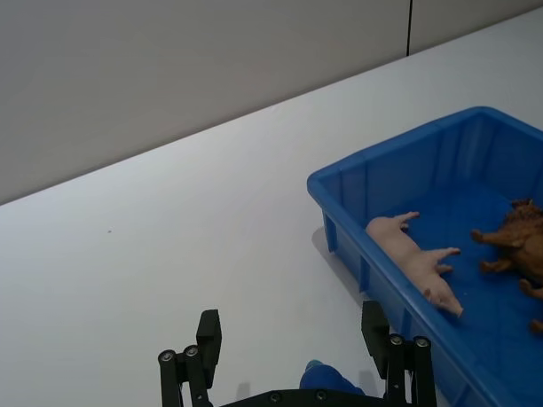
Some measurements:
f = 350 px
Question: Please compare pixel [444, 361] and pixel [379, 183] and say which is nearer to the camera.
Answer: Pixel [444, 361].

Question: Guess how far pixel [8, 196] is from the lens.
Answer: ~42.8 centimetres.

Question: Give me the range from the camera to pixel [201, 277].
Answer: ~30.0 centimetres.

